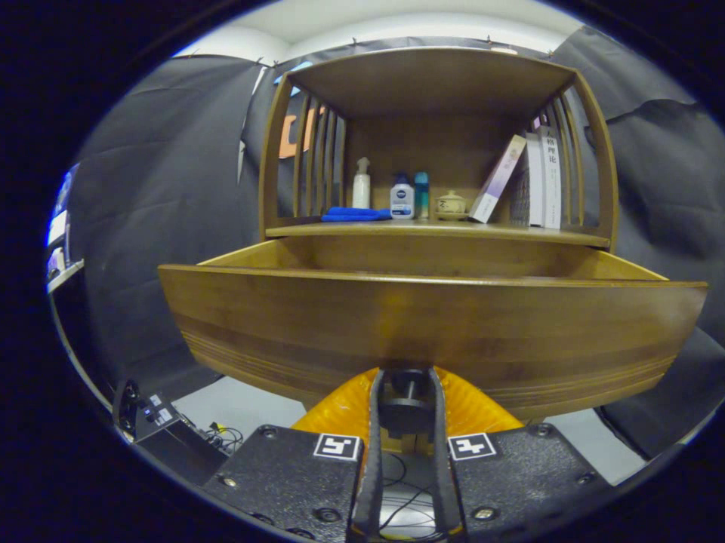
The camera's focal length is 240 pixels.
In this picture, how far from the camera is the drawer at pixel <434, 325>? [cm]
The drawer at pixel <434, 325> sits about 13.4cm away.
Checking: how far is the countertop at pixel <442, 231> from my camera right now? [cm]
The camera is 29.7cm from the countertop at pixel <442, 231>.
depth check: the surface at <455, 256> vs the surface at <440, 127>, which is farther
I'd go with the surface at <440, 127>.
Work out how far the blue cloth at pixel <356, 215> is from the camera's viewpoint. [cm]
Roughly 54.2cm from the viewpoint.
I want to know how far the surface at <303, 138> is from the camera. [cm]
The surface at <303, 138> sits about 46.7cm away.
Is the surface at <290, 385> less than 30cm away from where the picture was taken? (yes/no)
Yes
